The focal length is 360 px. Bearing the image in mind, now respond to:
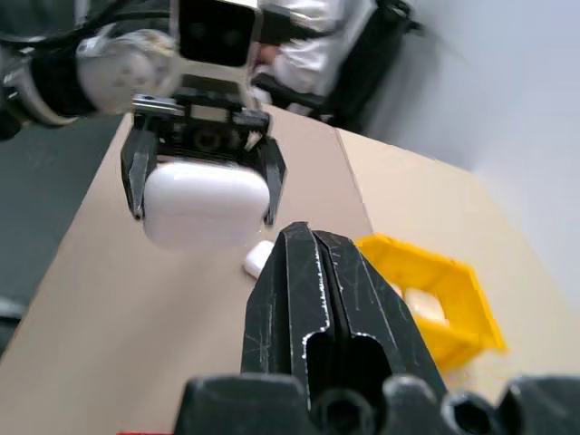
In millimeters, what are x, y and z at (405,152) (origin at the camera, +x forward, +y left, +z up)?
(843, -281, 150)

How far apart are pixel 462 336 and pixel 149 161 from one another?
12.67 inches

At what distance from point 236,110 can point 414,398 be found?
0.170 metres

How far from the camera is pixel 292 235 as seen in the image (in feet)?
0.261

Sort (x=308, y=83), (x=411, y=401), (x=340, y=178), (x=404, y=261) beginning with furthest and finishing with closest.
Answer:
(x=308, y=83)
(x=340, y=178)
(x=404, y=261)
(x=411, y=401)

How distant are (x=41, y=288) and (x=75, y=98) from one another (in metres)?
0.166

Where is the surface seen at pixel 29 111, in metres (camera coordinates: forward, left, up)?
(0.289, 0.209, 0.085)

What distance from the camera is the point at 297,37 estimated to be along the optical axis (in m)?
0.205

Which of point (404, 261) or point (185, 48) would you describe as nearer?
point (185, 48)

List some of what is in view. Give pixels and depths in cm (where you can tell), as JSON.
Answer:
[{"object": "table", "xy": [304, 168]}, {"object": "bin", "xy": [457, 295], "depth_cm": 44.5}]

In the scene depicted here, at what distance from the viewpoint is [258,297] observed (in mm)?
67

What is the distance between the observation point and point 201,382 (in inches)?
1.79

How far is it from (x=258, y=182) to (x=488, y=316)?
14.48 inches

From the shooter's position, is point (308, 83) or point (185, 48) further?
point (308, 83)

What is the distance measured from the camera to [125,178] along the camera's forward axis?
0.155m

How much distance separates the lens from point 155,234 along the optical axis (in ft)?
0.499

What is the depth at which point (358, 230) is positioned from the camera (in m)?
0.538

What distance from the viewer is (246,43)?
18.7 centimetres
